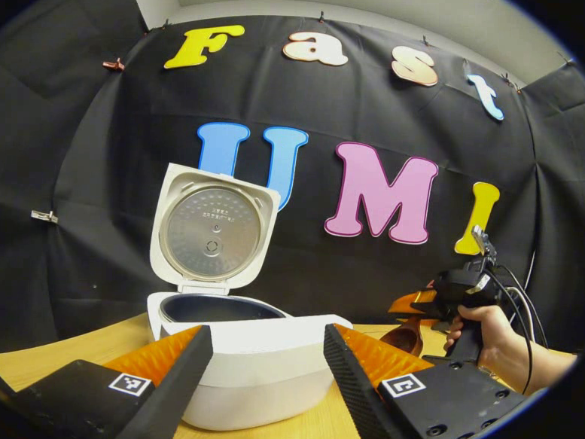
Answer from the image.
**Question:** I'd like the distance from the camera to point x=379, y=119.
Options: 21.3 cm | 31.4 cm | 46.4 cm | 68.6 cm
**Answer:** 68.6 cm

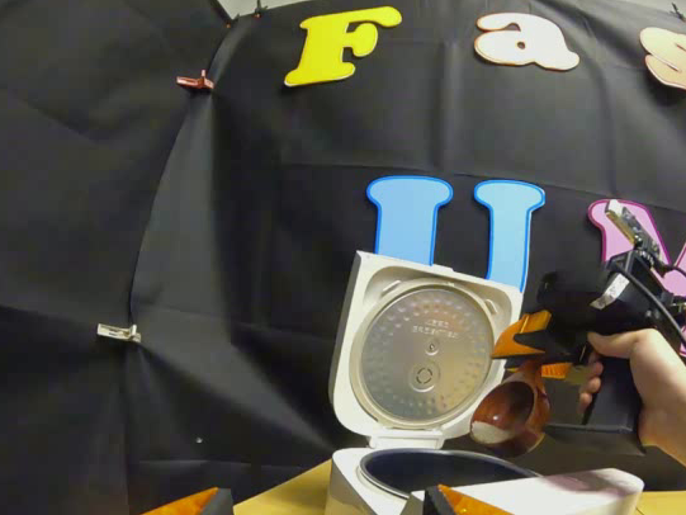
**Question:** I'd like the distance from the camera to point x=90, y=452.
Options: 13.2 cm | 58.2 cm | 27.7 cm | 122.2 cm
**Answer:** 58.2 cm

